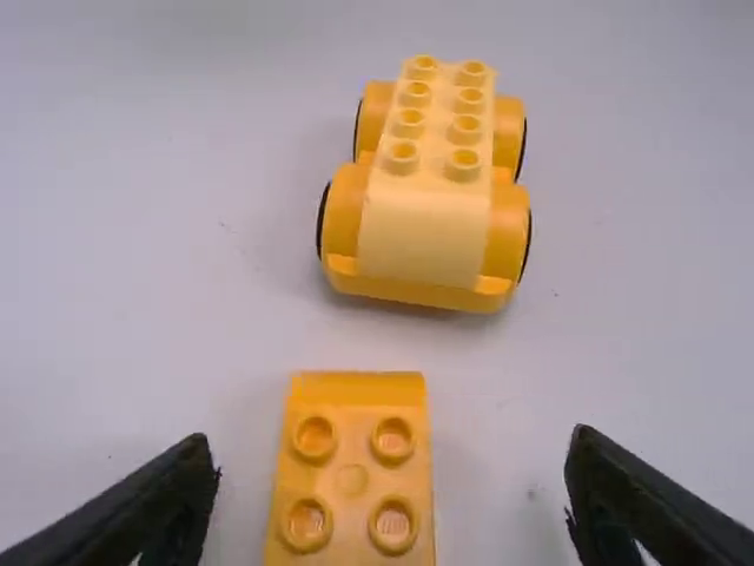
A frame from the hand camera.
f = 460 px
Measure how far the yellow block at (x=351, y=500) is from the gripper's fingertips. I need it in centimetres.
1.2 cm
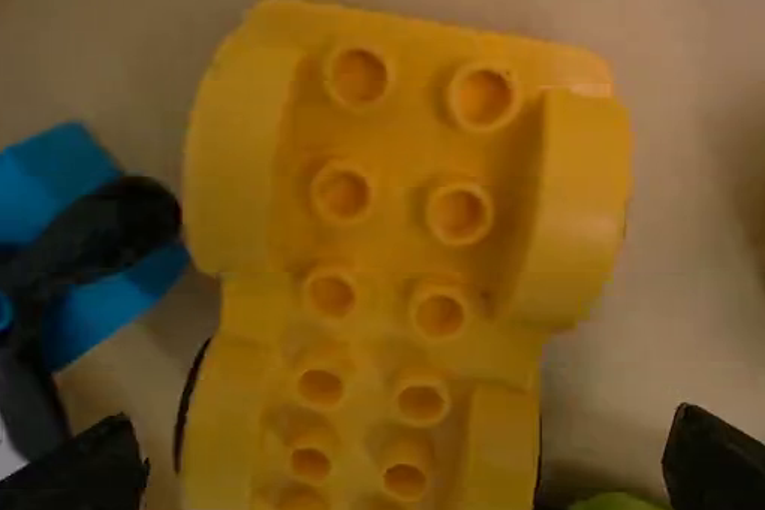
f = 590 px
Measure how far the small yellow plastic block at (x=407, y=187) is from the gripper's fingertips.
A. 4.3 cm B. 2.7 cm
A
